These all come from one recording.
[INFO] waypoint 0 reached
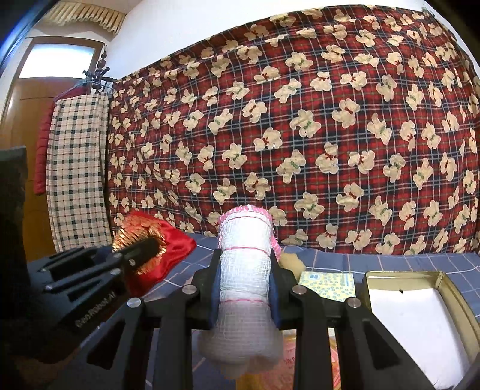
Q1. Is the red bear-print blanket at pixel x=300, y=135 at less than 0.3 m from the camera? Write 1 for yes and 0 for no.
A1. 0

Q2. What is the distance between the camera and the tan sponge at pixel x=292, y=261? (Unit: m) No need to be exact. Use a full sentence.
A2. The distance between the camera and the tan sponge at pixel x=292, y=261 comes out to 0.32 m.

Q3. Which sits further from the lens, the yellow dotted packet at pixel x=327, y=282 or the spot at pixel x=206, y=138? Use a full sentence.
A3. From the camera's viewpoint, the farther of the spot at pixel x=206, y=138 and the yellow dotted packet at pixel x=327, y=282 is the spot at pixel x=206, y=138.

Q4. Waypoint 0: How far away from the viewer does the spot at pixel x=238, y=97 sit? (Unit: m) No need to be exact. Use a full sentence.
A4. The picture puts the spot at pixel x=238, y=97 at a depth of 0.47 m.

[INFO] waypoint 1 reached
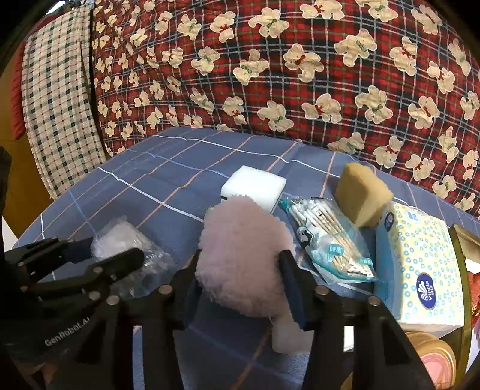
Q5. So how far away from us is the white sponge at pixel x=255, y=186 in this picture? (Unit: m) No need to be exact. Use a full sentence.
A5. The white sponge at pixel x=255, y=186 is at a depth of 0.19 m.

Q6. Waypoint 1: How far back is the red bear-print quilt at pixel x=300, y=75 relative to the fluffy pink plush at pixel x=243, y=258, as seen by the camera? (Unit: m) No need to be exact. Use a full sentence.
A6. The front-to-back separation from the fluffy pink plush at pixel x=243, y=258 back to the red bear-print quilt at pixel x=300, y=75 is 0.16 m.

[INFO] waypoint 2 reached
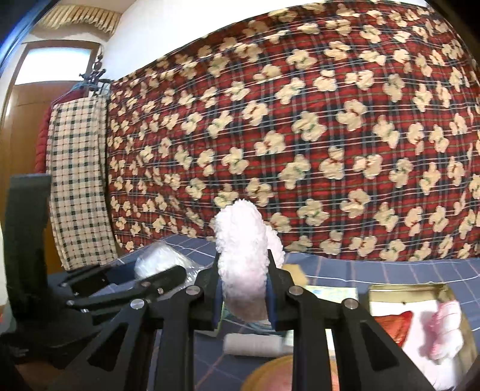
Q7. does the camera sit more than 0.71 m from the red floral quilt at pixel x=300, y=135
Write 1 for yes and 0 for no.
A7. 0

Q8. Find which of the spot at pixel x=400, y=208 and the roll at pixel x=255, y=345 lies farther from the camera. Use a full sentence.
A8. Out of the spot at pixel x=400, y=208 and the roll at pixel x=255, y=345, the one further from the camera is the spot at pixel x=400, y=208.

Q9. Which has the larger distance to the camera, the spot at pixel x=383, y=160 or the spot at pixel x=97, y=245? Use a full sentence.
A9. Given the spot at pixel x=383, y=160 and the spot at pixel x=97, y=245, the farther one from the lens is the spot at pixel x=97, y=245.

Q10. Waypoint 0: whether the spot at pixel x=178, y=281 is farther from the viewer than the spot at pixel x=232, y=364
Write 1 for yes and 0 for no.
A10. 1

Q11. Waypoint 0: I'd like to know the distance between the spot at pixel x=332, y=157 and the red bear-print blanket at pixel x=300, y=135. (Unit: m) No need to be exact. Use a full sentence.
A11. A straight line from the spot at pixel x=332, y=157 to the red bear-print blanket at pixel x=300, y=135 would be 0.10 m long.

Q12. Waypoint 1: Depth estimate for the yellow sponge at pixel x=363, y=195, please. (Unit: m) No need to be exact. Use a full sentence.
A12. Seen from the camera, the yellow sponge at pixel x=363, y=195 lies at a depth of 0.16 m.

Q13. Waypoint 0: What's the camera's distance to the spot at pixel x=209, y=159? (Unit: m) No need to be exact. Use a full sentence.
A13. In camera coordinates, the spot at pixel x=209, y=159 has a depth of 0.53 m.

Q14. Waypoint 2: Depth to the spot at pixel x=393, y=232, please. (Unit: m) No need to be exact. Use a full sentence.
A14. The camera is separated from the spot at pixel x=393, y=232 by 0.36 m.

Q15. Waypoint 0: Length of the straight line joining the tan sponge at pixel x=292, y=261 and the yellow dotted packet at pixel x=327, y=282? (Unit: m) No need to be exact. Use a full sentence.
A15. The distance from the tan sponge at pixel x=292, y=261 to the yellow dotted packet at pixel x=327, y=282 is 0.09 m.

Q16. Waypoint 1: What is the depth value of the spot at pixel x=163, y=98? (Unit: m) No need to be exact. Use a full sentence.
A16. The spot at pixel x=163, y=98 sits 0.46 m from the camera.

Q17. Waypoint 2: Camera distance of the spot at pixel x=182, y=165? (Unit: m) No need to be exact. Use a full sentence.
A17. In camera coordinates, the spot at pixel x=182, y=165 has a depth of 0.57 m.

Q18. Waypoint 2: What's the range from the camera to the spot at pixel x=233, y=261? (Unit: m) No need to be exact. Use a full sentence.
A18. The distance from the camera to the spot at pixel x=233, y=261 is 0.09 m.

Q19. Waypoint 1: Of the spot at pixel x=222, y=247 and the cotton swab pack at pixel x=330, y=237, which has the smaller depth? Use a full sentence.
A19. Measured from the camera, the closer of the spot at pixel x=222, y=247 and the cotton swab pack at pixel x=330, y=237 is the spot at pixel x=222, y=247.

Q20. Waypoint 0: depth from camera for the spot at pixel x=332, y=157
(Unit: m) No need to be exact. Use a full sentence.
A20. Looking through the camera, the spot at pixel x=332, y=157 is about 0.40 m away.

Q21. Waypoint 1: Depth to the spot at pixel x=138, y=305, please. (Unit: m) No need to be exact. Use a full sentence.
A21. From where the picture was taken, the spot at pixel x=138, y=305 is about 0.06 m away.

